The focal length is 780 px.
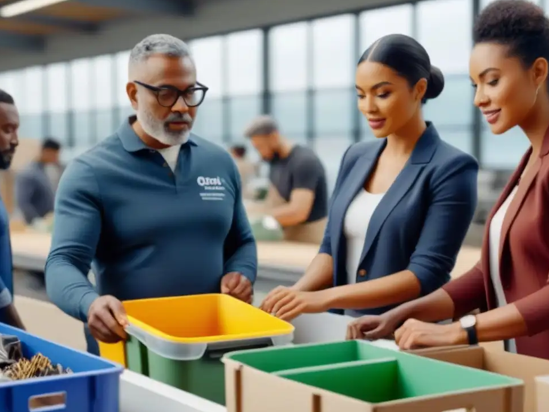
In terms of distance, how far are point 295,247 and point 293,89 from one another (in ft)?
26.1

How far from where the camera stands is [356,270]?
1.94 meters

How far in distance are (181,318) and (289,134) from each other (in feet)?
35.7

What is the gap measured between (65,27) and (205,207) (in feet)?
43.1

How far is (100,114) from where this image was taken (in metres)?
16.2

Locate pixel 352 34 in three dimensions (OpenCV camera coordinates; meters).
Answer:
(1.08, -2.37, 10.73)

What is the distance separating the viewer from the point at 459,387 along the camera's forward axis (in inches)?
42.4

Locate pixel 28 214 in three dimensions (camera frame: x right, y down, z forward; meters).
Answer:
(-1.97, 0.07, 6.24)

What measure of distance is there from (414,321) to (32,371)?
65 cm

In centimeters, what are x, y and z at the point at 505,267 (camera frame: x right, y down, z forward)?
(46, 12, 155)

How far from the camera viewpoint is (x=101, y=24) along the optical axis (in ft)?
47.3

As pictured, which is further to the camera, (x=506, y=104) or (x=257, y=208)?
(x=257, y=208)

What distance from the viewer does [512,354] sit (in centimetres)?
125

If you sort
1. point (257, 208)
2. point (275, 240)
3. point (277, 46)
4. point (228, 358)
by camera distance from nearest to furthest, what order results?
1. point (228, 358)
2. point (275, 240)
3. point (257, 208)
4. point (277, 46)

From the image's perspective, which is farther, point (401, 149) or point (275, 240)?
point (275, 240)

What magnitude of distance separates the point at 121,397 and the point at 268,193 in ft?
13.5

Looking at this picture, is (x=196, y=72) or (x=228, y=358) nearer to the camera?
(x=228, y=358)

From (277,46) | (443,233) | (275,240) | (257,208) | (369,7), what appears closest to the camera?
(443,233)

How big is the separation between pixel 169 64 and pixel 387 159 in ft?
1.95

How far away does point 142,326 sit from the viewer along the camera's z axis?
146 cm

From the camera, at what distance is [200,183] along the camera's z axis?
200 cm

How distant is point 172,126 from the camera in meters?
1.92

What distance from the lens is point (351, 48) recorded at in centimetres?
1083
